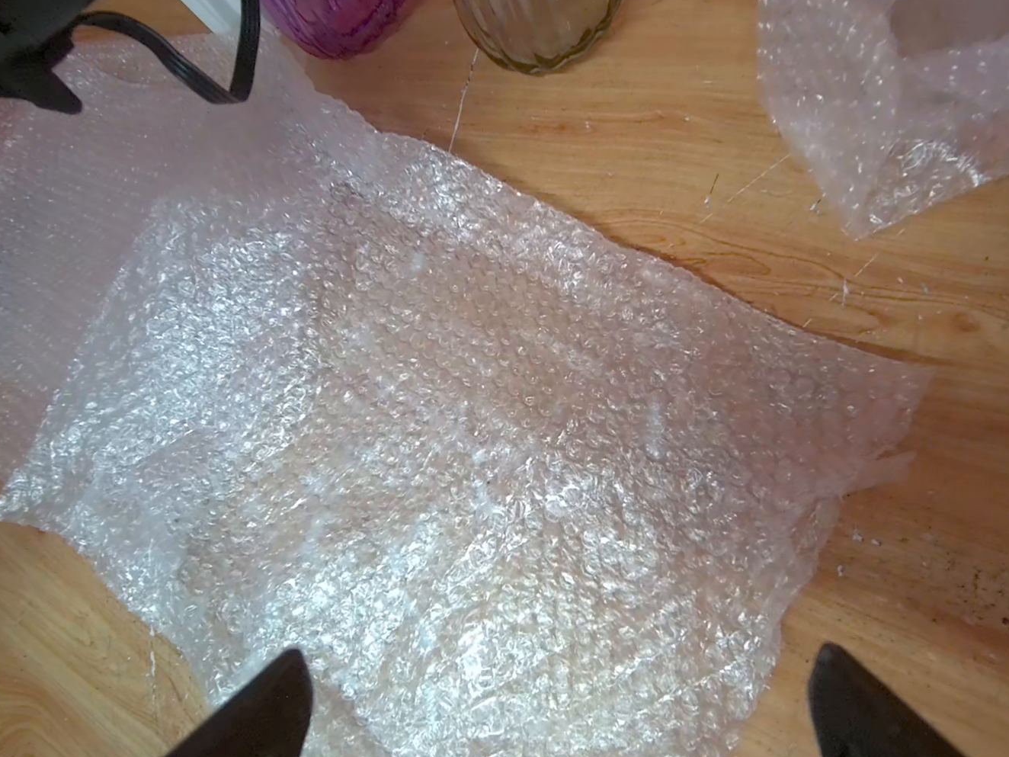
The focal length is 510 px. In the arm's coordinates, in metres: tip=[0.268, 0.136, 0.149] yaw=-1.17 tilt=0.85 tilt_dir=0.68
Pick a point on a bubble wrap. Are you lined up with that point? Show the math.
Bubble wrap: pixel (418, 437)
Going straight down, the gripper lands at: (660, 625)
Offset right in the picture ≈ -0.125 m
Offset up in the picture ≈ 0.084 m
Picture right, in the arm's axes = (cos(yaw), sin(yaw)) = (cos(-1.17), sin(-1.17)) = (0.390, -0.921)
Picture up, in the arm's axes = (-sin(yaw), cos(yaw)) = (0.921, 0.390)
Move = offset right × picture right + offset up × picture up = -0.125 × (0.390, -0.921) + 0.084 × (0.921, 0.390) = (0.029, 0.148) m
Goal = tip + move = (0.268, 0.136) + (0.029, 0.148) = (0.297, 0.284) m
Distance to move = √(0.029² + 0.148²) = 0.151 m
Lined up (within 0.02 m)? 0.151 ≥ 0.02, so no
